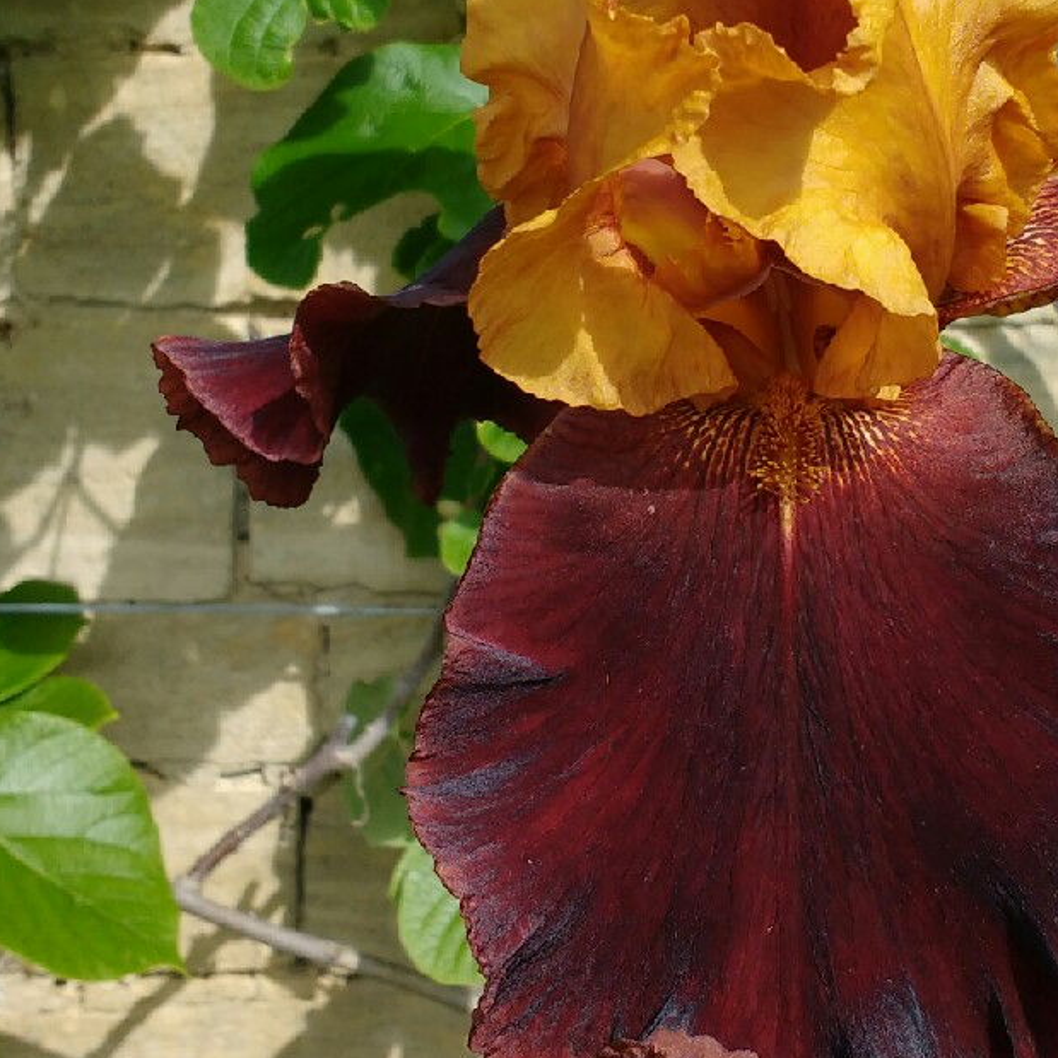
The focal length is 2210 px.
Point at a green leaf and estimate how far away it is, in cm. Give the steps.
Pixel: (368, 156)
Edges: (246, 248), (467, 81)
Span in pixels = √((467 − 246)² + (248 − 81)²) = 277 px
Actual span ≈ 4.8 cm
Distance from the camera = focal length × actual span ÷ span in pixels = 2210 × 4.8 ÷ 277 = 38.3 cm
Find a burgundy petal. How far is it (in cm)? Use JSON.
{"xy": [799, 756], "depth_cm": 24.1}
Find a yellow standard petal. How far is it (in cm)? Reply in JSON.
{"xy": [570, 79], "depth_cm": 25.5}
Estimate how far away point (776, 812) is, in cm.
23.9
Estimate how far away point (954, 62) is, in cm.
25.2
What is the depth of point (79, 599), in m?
0.454
